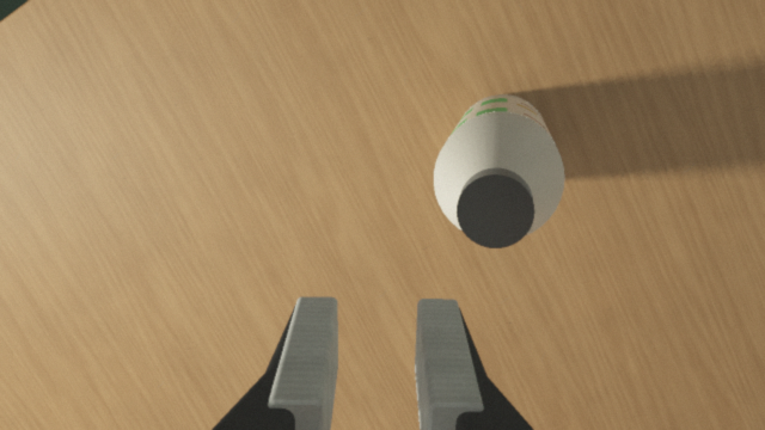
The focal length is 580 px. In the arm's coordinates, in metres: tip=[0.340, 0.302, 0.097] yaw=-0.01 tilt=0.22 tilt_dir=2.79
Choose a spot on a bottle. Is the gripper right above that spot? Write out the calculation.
Bottle: pixel (499, 192)
Going straight down, the gripper lands at: (447, 180)
Gap right in the image ≈ 0.023 m
Gap up in the image ≈ 0.006 m, after correcting for the viewing angle (in raw pixels, the point is below the landing spot)
Image right, in the arm's axes = (cos(yaw), sin(yaw)) = (cos(-0.01), sin(-0.01)) = (1.000, -0.010)
Image up, in the arm's axes = (-sin(yaw), cos(yaw)) = (0.010, 1.000)
Move = gap right · image right + gap up · image up = 0.023 · (1.000, -0.010) + 0.006 · (0.010, 1.000) = (0.023, 0.006) m
New position = tip + move = (0.340, 0.302) + (0.023, 0.006) = (0.363, 0.308) m
Length of the move = √(0.023² + 0.006²) = 0.024 m
Lined up (within 0.02 m)? 0.024 ≥ 0.02, so no
